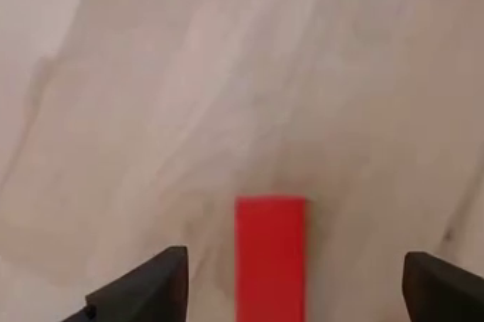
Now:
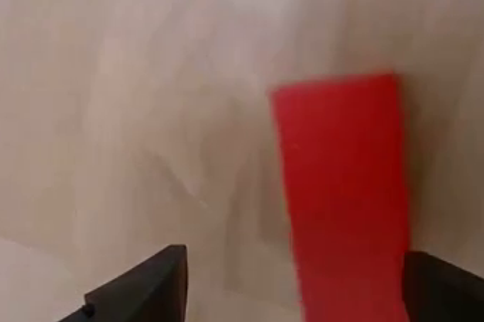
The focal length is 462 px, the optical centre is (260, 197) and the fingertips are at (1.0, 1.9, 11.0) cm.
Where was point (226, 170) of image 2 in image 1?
[199, 243]
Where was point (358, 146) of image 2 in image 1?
[280, 237]
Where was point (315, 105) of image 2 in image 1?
[260, 211]
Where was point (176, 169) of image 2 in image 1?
[169, 238]
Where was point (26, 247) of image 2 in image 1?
[47, 281]
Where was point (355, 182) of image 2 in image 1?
[277, 257]
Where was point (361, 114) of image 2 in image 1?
[284, 219]
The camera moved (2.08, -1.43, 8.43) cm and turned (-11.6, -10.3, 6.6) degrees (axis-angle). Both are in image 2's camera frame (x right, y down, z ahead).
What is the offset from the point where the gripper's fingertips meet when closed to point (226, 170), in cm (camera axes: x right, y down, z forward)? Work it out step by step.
In image 1: (199, 243)
Lens distortion: small
Without the rotation = (199, 243) rotated by (11.6, 10.3, -6.6) degrees = (283, 151)
Disparity in x = 283 - 226 = 57 px
Pixels from centre = 283 - 260 = 23 px
Depth = (focal length * move right - pixels from centre * move ahead) / disparity = (462 * 2.08 - 23 * 8.43) / 57 = (960.96 - 193.89) / 57 = 767.07 / 57 = 13.5 cm
Right of the camera = (x - centre x) * depth / focal length = (226 - 260) * 13.5 / 462 = -1.0 cm
Down from the camera = (y - centre y) * depth / focal length = (170 - 197) * 13.5 / 462 = -0.8 cm
Offset = (right, down, depth) - fingertips = (-1.0, -0.8, 13.5) - (1.0, 1.9, 11.0) = (-2.0, -2.7, 2.5) cm
Is that point where the fingertips would close? no
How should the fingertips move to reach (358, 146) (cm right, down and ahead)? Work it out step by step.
In image 1: (280, 237)
Lens distortion: small
Without the rotation = (280, 237) rotated by (11.6, 10.3, -6.6) degrees = (364, 135)
Disparity in y = 135 - 146 = -11 px
Pixels from centre = 135 - 197 = -62 px
Depth = (focal length * move down - pixels from centre * move ahead) / disparity = (462 * (-1.43) - (-62) * 8.43) / (-11) = (-660.66 - (-522.66)) / (-11) = -138 / (-11) = 12.5 cm
Right of the camera = (x - centre x) * depth / focal length = (358 - 260) * 12.5 / 462 = 2.7 cm
Down from the camera = (y - centre y) * depth / focal length = (146 - 197) * 12.5 / 462 = -1.4 cm
Offset = (right, down, depth) - fingertips = (2.7, -1.4, 12.5) - (1.0, 1.9, 11.0) = (1.7, -3.3, 1.5) cm
Is that point where the fingertips would close? no
